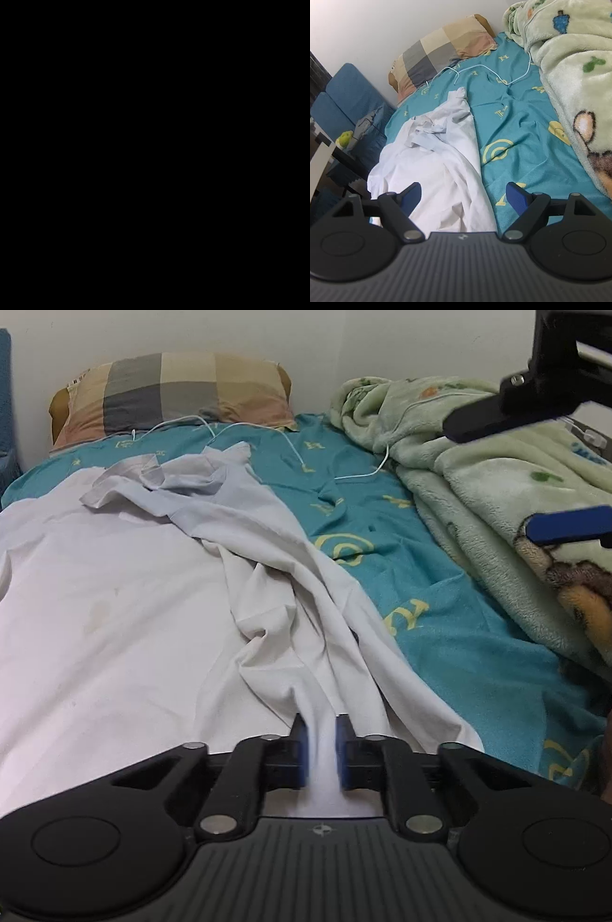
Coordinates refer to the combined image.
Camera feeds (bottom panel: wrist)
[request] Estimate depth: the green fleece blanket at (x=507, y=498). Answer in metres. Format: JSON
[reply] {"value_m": 0.313}
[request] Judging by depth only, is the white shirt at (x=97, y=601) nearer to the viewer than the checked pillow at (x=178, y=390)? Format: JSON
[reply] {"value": true}
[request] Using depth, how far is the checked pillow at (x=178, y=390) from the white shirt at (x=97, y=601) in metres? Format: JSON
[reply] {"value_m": 0.902}
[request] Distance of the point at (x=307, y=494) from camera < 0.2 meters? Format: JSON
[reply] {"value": false}
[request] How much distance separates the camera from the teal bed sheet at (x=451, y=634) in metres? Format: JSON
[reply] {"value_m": 0.267}
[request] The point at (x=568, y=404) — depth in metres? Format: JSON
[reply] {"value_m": 0.080}
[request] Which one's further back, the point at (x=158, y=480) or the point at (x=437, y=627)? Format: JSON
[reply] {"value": "point at (x=158, y=480)"}
